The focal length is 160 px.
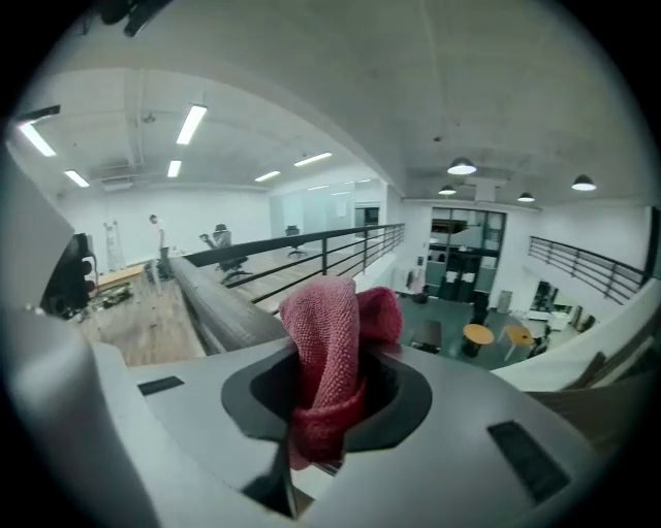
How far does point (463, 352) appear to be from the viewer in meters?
3.918

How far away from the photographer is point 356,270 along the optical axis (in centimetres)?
313.8

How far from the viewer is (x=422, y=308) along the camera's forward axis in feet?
22.163

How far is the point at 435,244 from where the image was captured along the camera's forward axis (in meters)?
7.096

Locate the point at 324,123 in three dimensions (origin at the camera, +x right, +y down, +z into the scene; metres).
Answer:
(-0.066, -1.517, 1.370)

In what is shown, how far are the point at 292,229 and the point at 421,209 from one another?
6.127 m

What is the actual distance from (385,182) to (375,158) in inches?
73.60

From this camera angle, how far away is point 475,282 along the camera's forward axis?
20.464ft

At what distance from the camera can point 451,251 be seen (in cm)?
669.2

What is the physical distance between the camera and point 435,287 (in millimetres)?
7490

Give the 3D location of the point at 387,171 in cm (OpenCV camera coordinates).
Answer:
(134.9, -214.6, 328.1)

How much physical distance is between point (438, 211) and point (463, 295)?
4568mm

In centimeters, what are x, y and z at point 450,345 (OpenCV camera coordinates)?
(422.3, 296.9, 430.4)

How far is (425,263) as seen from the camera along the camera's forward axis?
7.298m

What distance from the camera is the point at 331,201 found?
5.613 metres

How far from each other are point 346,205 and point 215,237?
4.371 m

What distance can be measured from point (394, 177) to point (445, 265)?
578.3cm
